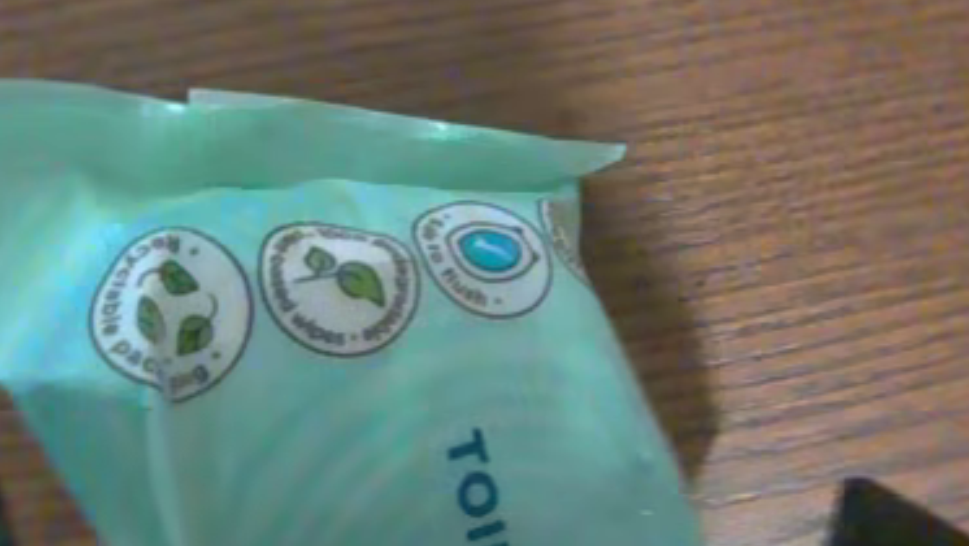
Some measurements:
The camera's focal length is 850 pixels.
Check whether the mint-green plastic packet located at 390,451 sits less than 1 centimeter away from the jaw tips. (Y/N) N
